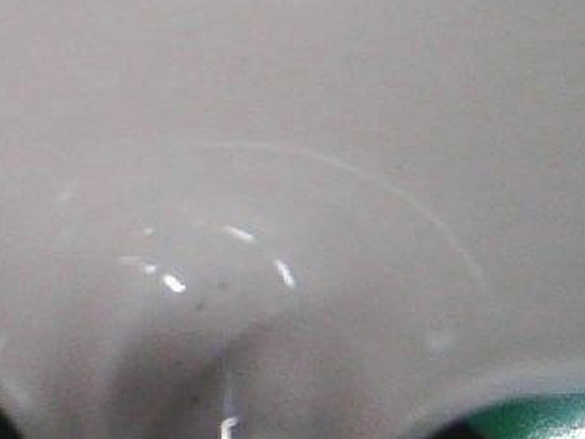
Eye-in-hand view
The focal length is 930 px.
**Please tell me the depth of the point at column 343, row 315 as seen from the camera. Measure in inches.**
4.1 in or so.

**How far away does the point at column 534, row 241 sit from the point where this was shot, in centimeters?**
It's 11.1 cm away.

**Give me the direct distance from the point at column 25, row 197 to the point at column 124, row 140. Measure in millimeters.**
About 14 mm apart.

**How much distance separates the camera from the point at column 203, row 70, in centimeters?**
About 11.5 cm from the camera.

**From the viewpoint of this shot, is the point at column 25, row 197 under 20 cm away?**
yes

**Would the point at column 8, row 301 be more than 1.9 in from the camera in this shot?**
yes

